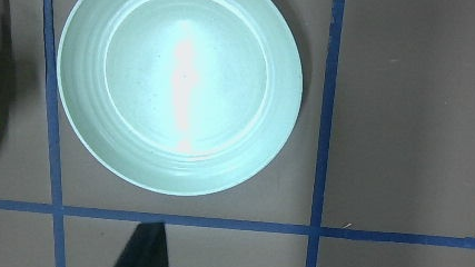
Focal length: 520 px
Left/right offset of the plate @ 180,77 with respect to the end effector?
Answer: About 10.4 centimeters to the left.
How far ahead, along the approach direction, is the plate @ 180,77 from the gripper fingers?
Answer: The plate @ 180,77 is 27.5 centimeters ahead.
